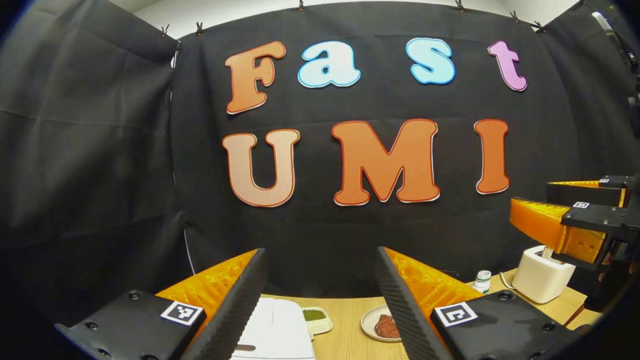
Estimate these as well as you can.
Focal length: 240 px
Calculate the distance from the point at (388,209) to the point at (309,166). In centimetres, please. Write numbers in words. Thirty-two centimetres.
Calculate the distance from the point at (444,68) to the point at (502,169). In centimetres, please. Write numbers in words. Forty-six centimetres.
Calculate the distance from the point at (402,48) to the point at (456,159). In centimetres, please. Write numbers in words. Fifty-two centimetres.
Determine whether the point at (502,169) is located at a distance greater than 30 centimetres from the camera. Write 1 for yes and 0 for no. 1
For this image, determine the depth of the point at (456,159). In centimetres, please. Write numbers in words. Sixty-eight centimetres.
